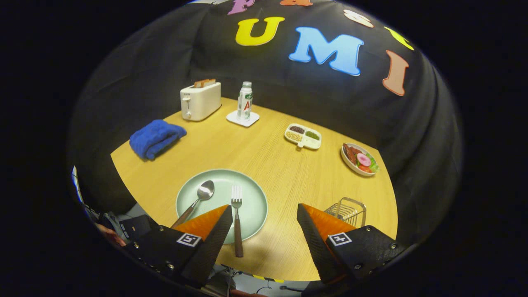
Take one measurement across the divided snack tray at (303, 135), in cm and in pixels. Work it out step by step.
Actual span ~ 15.7 cm
Edge pixels: (284, 131), (321, 142)
Span in pixels = sqrt((321 - 284)**2 + (142 - 131)**2) = 39 px
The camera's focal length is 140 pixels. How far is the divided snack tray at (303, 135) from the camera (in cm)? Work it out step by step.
Distance = focal length * actual span / span in pixels = 140 * 15.7 / 39 = 56.4 cm
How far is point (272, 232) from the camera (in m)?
0.226
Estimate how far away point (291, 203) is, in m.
0.286
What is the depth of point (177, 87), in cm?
79.9
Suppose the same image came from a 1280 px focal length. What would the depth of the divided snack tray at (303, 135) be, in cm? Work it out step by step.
Distance = focal length * actual span / span in pixels = 1280 * 15.7 / 39 = 515.3 cm
